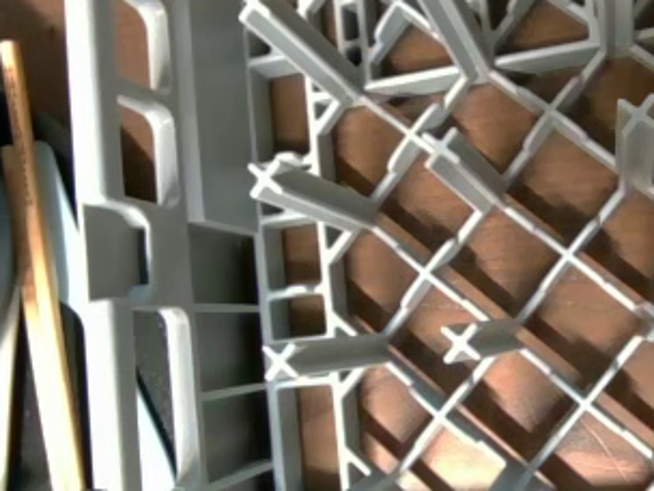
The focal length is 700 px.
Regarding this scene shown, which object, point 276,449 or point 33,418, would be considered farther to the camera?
point 33,418

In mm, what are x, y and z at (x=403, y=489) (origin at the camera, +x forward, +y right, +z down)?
(278, 31, 99)

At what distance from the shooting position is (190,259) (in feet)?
0.848

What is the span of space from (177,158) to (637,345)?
17.7 centimetres

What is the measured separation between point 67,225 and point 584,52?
0.233 metres

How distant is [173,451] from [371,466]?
0.076m

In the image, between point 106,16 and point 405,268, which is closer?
point 106,16

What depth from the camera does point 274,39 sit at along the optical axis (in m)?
0.234

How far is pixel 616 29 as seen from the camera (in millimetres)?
229

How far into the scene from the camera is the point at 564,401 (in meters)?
0.256

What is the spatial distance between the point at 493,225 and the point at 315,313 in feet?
0.272

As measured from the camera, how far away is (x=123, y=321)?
0.737 ft

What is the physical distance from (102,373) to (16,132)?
16.2cm

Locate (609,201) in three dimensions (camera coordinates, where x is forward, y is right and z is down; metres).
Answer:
(0.243, 0.103, -0.017)

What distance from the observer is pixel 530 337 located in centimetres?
26.4

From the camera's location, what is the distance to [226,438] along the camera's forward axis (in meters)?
0.269

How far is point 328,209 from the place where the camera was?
9.49 inches

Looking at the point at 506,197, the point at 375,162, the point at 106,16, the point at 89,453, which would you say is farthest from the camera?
the point at 89,453

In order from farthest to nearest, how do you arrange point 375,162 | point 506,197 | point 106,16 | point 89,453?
point 89,453 → point 375,162 → point 506,197 → point 106,16

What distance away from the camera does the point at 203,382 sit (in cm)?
25.9

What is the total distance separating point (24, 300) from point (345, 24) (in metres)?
0.184

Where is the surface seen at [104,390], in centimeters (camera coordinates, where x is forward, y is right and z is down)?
(21.5, -6.3, 4.3)

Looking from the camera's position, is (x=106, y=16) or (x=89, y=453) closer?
(x=106, y=16)
